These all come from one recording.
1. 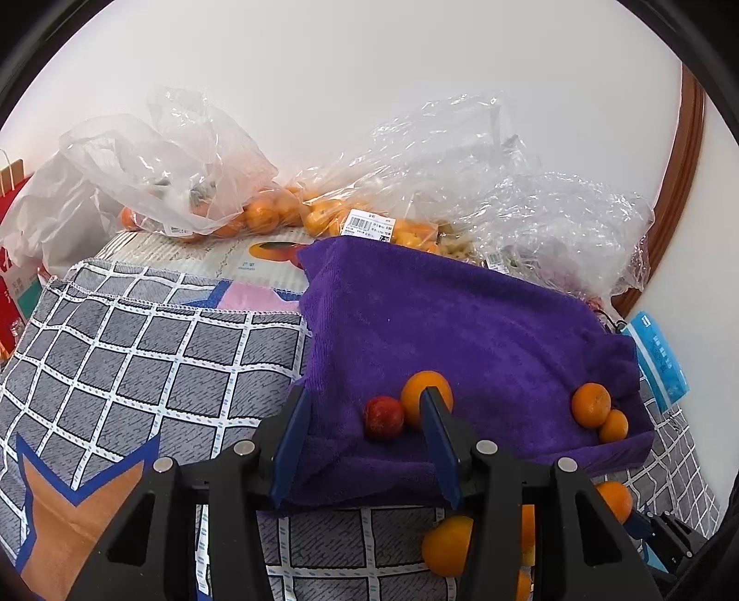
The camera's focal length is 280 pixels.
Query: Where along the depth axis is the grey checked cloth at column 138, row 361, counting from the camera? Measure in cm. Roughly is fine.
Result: roughly 15 centimeters
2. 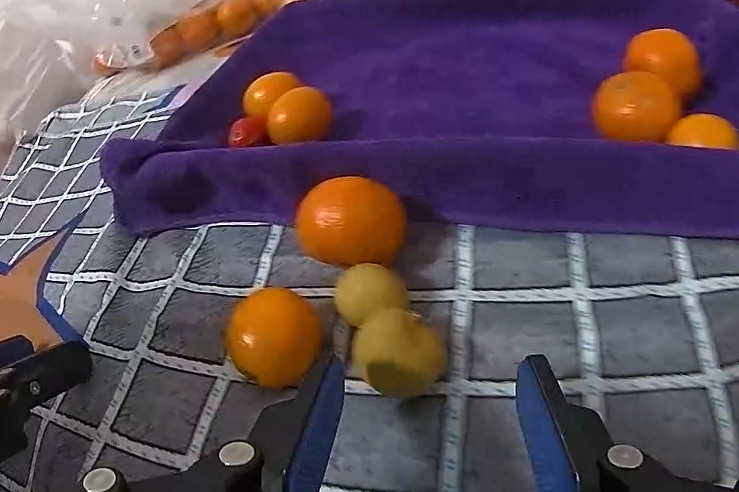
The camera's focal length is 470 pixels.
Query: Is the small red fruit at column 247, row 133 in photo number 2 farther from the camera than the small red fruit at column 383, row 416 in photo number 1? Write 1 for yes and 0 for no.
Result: 1
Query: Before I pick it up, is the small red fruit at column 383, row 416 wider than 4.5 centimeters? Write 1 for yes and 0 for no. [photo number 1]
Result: 0
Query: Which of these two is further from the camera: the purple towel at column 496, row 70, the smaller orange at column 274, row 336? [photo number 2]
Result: the purple towel
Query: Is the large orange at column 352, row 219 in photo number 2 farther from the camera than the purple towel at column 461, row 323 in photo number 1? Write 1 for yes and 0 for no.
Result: 0
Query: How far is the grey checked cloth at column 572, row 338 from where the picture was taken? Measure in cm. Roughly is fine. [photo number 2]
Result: roughly 15 centimeters
